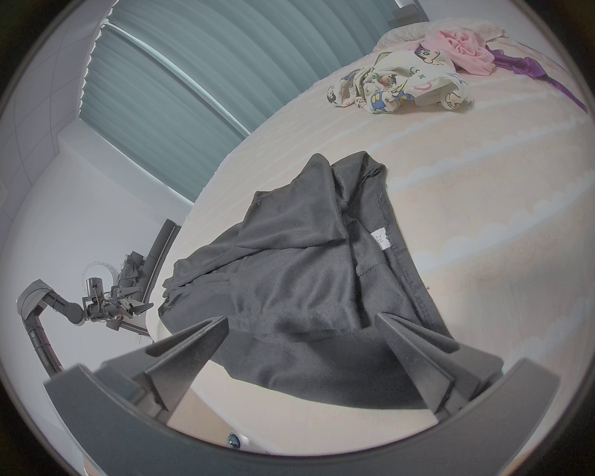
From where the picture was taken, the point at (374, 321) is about 9 centimeters away.
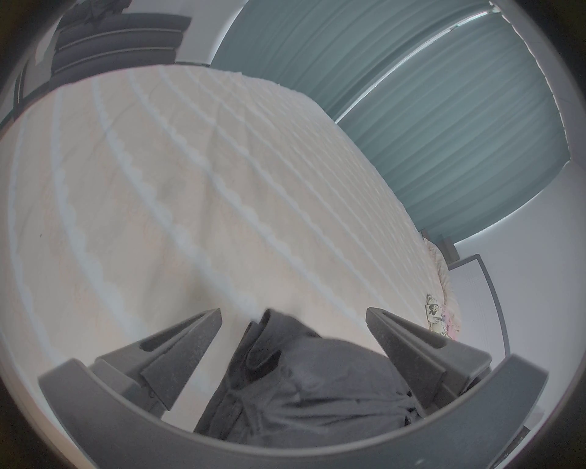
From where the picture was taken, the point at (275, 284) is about 17 centimeters away.
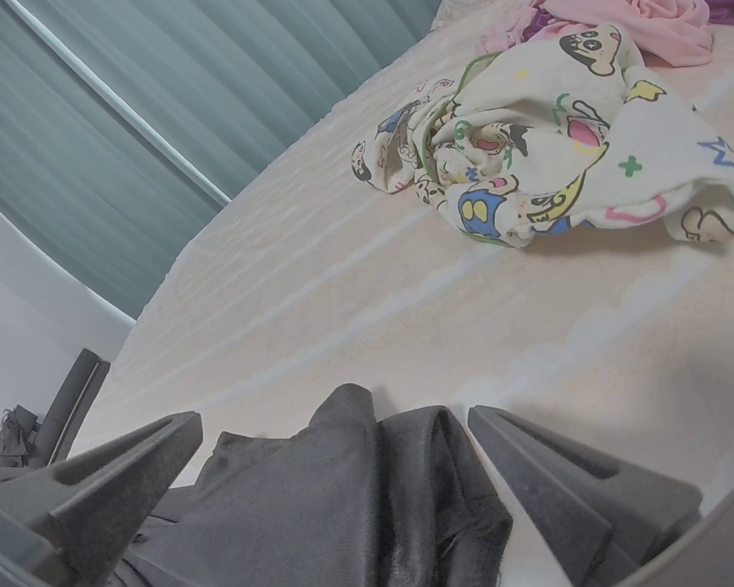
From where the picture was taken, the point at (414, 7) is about 95 centimeters away.
